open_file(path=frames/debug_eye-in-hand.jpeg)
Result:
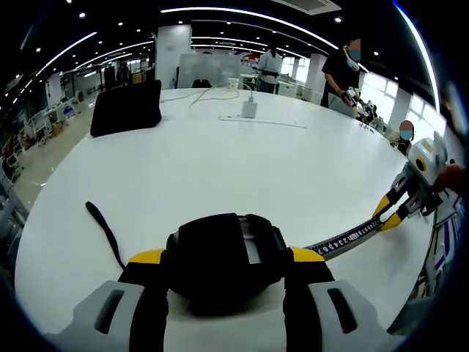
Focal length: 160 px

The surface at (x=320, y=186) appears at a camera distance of 25 cm.
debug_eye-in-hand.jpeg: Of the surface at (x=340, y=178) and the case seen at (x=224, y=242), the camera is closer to the case seen at (x=224, y=242).
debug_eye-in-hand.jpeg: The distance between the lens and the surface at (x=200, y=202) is 20 cm.
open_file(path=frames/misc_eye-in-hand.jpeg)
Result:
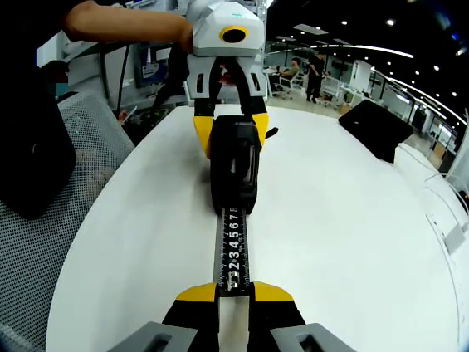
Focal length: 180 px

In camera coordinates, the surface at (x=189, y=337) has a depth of 4 cm.
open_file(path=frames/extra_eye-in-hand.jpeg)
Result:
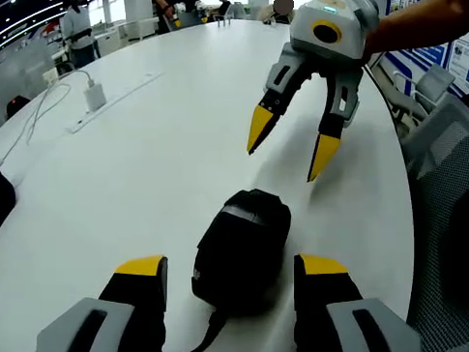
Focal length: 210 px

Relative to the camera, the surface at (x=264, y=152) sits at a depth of 28 cm.
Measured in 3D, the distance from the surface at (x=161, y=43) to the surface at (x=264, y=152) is 91 cm.
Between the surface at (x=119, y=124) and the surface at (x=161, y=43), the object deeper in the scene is the surface at (x=161, y=43).
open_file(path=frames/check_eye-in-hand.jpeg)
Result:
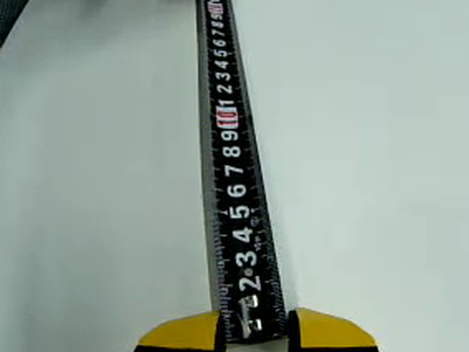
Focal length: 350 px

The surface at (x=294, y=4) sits 23 cm from the camera.
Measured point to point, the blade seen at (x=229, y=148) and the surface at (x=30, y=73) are 17 cm apart.
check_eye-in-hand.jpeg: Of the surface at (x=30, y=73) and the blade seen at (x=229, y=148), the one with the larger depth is the surface at (x=30, y=73).
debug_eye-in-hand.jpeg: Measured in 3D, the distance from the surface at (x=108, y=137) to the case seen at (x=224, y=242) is 45 cm.
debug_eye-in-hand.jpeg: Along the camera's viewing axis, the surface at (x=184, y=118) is 43 cm out.
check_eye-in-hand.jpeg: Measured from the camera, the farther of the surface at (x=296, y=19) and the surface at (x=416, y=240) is the surface at (x=296, y=19).
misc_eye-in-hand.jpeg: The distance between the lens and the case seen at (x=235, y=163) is 15 cm.
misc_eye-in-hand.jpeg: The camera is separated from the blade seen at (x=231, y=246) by 14 cm.
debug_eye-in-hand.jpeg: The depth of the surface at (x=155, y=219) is 17 cm.
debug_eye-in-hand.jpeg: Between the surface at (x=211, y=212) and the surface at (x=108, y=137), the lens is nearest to the surface at (x=211, y=212).
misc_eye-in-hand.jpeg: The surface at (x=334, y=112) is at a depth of 329 cm.
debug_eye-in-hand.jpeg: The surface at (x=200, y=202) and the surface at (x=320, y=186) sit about 21 cm from each other.
